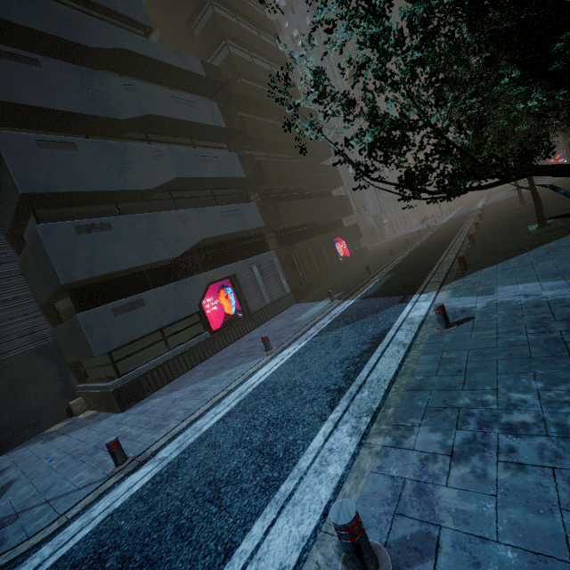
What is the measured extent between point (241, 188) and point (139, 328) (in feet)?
36.9

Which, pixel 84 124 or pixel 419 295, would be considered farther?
pixel 84 124

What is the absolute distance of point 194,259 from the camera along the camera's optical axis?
14.4 m

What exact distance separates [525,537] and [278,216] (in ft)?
60.6

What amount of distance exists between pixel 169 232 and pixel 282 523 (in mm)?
11345

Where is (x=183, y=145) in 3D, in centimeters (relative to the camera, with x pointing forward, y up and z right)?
(1558, 762, -553)

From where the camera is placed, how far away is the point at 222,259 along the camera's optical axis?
15664 millimetres

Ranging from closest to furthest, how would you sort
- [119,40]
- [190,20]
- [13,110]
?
[13,110]
[119,40]
[190,20]

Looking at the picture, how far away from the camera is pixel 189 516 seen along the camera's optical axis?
3824 millimetres

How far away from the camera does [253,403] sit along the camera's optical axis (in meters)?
6.41

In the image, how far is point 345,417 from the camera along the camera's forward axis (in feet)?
15.2

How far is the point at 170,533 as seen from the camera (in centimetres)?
365

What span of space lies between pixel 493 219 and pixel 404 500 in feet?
74.4

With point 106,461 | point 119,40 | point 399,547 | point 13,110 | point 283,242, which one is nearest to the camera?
point 399,547

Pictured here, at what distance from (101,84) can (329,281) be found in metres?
16.4

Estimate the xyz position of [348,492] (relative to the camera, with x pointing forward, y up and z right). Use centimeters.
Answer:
(321, -234, 72)

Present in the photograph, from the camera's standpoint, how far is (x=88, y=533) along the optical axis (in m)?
4.27

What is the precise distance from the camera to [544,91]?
256cm

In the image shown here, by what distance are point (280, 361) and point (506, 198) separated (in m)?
38.7

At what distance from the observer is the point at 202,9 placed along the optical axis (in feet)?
72.0

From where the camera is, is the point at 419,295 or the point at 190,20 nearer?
the point at 419,295

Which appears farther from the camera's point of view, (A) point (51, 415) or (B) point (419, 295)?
(A) point (51, 415)

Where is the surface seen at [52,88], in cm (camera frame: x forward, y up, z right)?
(1006, 693, -822)
